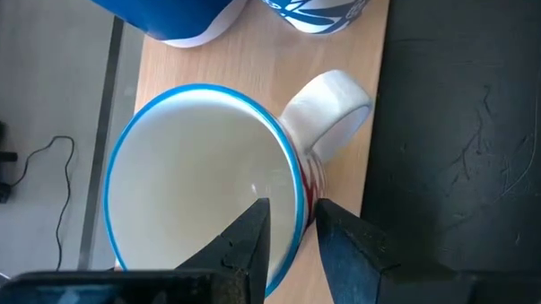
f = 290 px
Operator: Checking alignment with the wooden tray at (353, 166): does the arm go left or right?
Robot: Right
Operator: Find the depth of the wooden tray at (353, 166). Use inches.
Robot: 7.3 inches
